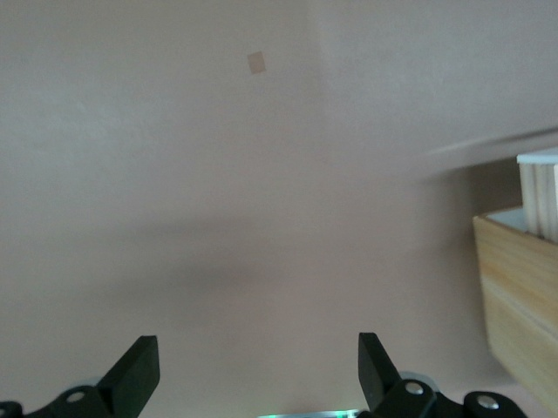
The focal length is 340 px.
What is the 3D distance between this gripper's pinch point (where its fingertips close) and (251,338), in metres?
0.488

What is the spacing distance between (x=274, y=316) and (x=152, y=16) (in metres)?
0.526

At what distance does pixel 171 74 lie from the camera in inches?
20.60

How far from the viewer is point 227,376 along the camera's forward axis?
641 mm

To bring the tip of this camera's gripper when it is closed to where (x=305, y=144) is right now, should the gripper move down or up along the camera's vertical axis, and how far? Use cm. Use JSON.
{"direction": "up", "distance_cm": 17.0}

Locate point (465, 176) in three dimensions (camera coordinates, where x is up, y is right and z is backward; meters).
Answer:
(0.058, 0.293, -0.537)

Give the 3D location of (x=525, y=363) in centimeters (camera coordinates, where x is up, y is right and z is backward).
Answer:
(-21.3, 34.4, -47.3)

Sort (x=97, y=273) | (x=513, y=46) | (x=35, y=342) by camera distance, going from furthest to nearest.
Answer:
(x=35, y=342)
(x=97, y=273)
(x=513, y=46)

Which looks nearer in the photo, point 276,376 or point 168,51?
point 168,51

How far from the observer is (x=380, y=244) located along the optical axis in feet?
1.864

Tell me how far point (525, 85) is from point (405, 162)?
8.03 inches

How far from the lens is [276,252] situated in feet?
1.904

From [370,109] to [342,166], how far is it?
0.097 m

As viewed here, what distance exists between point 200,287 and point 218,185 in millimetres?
189

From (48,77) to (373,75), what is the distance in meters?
0.512

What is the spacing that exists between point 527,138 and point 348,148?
0.905 ft

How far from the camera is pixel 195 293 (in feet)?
1.986

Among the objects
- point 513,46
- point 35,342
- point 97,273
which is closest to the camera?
point 513,46

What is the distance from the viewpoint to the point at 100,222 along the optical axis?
0.584 meters

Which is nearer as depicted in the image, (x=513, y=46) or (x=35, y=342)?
(x=513, y=46)

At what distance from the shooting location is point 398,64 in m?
0.504

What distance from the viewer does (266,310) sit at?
60.6cm

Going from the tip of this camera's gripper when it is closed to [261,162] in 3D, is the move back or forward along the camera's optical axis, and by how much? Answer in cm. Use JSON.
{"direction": "forward", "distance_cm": 38.3}

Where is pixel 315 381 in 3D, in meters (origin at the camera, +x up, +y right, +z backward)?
(-0.319, 0.063, -0.634)

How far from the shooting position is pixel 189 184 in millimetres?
561

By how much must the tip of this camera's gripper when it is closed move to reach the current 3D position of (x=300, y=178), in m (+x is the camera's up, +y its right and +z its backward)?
(0.117, 0.041, -0.386)

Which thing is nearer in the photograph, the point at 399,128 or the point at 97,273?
the point at 399,128
